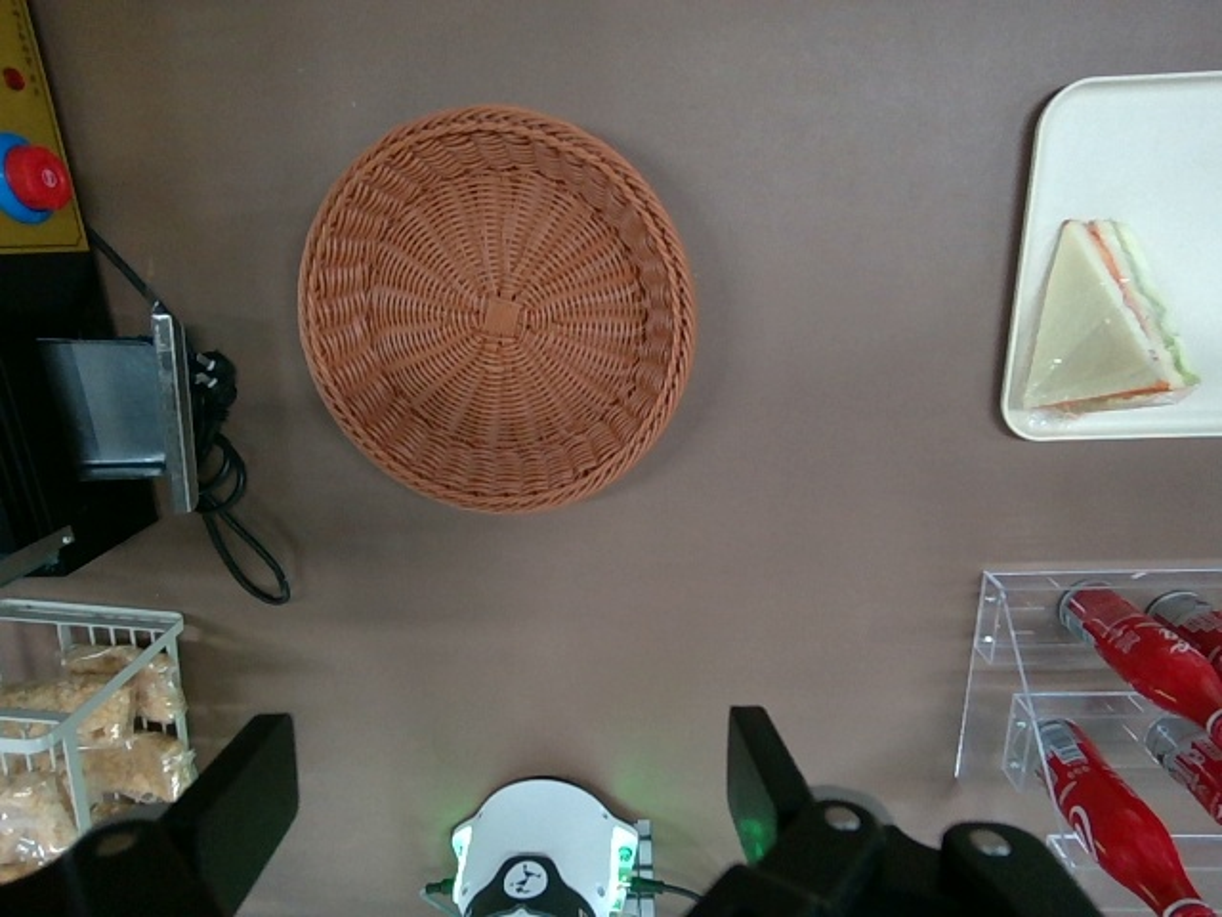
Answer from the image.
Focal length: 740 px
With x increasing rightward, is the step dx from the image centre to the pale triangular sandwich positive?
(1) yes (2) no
1
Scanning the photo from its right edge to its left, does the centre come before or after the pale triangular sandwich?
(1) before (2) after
2
